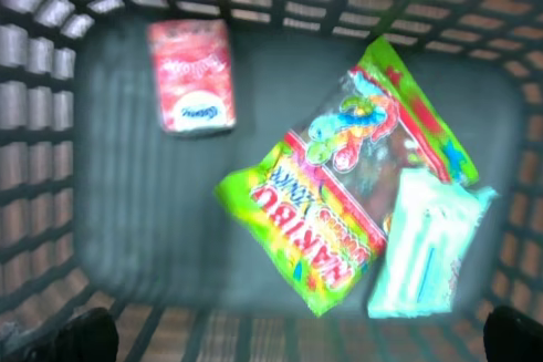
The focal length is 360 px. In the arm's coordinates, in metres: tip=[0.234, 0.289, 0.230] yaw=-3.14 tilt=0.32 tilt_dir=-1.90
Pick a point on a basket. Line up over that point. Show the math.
Basket: pixel (92, 227)
Spot straight below the gripper: (275, 207)
Error right in the image ~ -0.148 m
Error up in the image ~ -0.020 m
Image right, in the arm's axes = (cos(yaw), sin(yaw)) = (cos(-3.14), sin(-3.14)) = (-1.000, -0.002)
Image up, in the arm's axes = (-sin(yaw), cos(yaw)) = (0.002, -1.000)
Move = error right * image right + error up * image up = -0.148 * (-1.000, -0.002) + (-0.020) * (0.002, -1.000) = (0.148, 0.020) m
Target = tip + move = (0.234, 0.289) + (0.148, 0.020) = (0.382, 0.309) m
Length of the move = sqrt(0.148**2 + 0.020**2) = 0.149 m
Lined up already (within 0.02 m)? 0.149 >= 0.02, so no
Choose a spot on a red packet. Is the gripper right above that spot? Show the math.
Red packet: pixel (187, 42)
Spot straight below the gripper: (275, 207)
Error right in the image ~ -0.062 m
Error up in the image ~ 0.117 m
Image right, in the arm's axes = (cos(yaw), sin(yaw)) = (cos(-3.14), sin(-3.14)) = (-1.000, -0.002)
Image up, in the arm's axes = (-sin(yaw), cos(yaw)) = (0.002, -1.000)
Move = error right * image right + error up * image up = -0.062 * (-1.000, -0.002) + 0.117 * (0.002, -1.000) = (0.062, -0.117) m
Target = tip + move = (0.234, 0.289) + (0.062, -0.117) = (0.296, 0.172) m
Length of the move = sqrt(0.062**2 + (-0.117)**2) = 0.132 m
Lined up (within 0.02 m)? 0.132 >= 0.02, so no
